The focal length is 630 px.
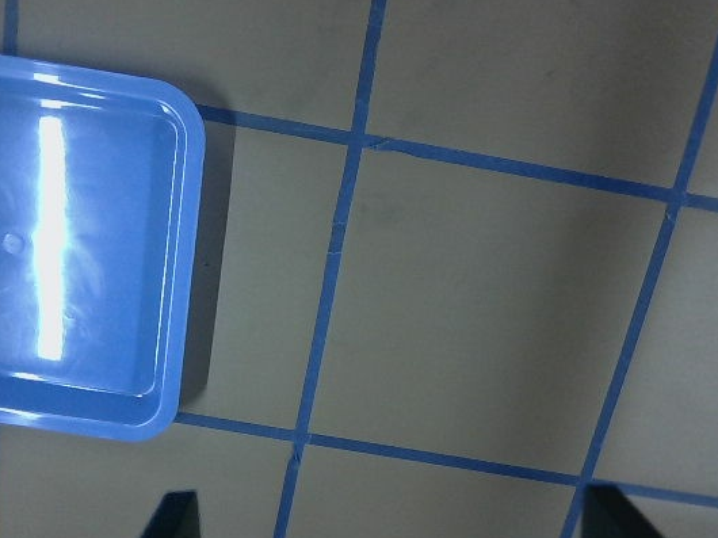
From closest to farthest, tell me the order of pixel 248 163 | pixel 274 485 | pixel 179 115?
pixel 179 115 < pixel 248 163 < pixel 274 485

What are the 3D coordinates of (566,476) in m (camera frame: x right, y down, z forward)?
(0.171, 0.171, 0.522)

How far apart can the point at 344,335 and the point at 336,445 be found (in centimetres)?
9.5

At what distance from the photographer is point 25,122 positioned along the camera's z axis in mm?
439

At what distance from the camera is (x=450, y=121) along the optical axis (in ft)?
1.467

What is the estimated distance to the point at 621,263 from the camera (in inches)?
18.77

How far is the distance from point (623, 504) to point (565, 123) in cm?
36.2

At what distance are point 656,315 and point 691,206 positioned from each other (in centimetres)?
8.5

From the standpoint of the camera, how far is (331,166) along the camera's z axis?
0.453 metres

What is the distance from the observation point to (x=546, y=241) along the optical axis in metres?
0.471

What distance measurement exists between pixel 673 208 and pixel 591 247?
6.4 centimetres

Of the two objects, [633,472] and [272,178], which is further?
[633,472]

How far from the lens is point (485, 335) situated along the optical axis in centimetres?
48.8

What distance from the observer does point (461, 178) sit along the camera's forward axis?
1.500ft

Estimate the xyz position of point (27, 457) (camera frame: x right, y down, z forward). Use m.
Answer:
(-0.271, 0.154, 0.506)

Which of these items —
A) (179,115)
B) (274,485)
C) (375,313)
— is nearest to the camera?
(179,115)

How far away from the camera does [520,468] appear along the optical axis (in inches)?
20.43

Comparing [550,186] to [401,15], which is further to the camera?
[550,186]

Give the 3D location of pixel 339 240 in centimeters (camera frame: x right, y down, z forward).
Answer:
(-1.5, -2.1, 46.7)

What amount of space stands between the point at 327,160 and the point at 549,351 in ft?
0.740

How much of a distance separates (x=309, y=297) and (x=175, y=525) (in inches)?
13.85

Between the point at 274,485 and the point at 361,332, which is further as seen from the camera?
the point at 274,485

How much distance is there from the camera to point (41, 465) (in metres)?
0.508
